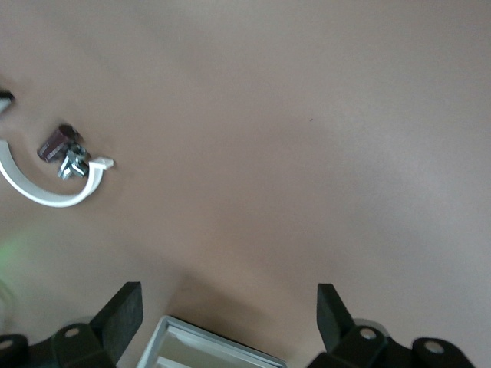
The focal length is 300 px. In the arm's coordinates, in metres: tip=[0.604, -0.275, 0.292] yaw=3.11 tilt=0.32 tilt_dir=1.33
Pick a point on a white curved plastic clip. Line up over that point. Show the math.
White curved plastic clip: pixel (47, 198)
Spot straight below the gripper: (253, 151)
Error right in the picture: about -0.337 m
Error up in the picture: about -0.078 m
Picture right, in the arm's axes = (cos(yaw), sin(yaw)) = (cos(3.11), sin(3.11)) = (-1.000, 0.032)
Picture up, in the arm's axes = (-sin(yaw), cos(yaw)) = (-0.032, -1.000)
Move = error right * picture right + error up * picture up = -0.337 * (-1.000, 0.032) + (-0.078) * (-0.032, -1.000) = (0.339, 0.067) m
Target = tip + move = (0.604, -0.275) + (0.339, 0.067) = (0.943, -0.208) m
Length of the move = sqrt(0.339^2 + 0.067^2) = 0.346 m
Lined up before the move (within 0.02 m)? 0.346 >= 0.02, so no
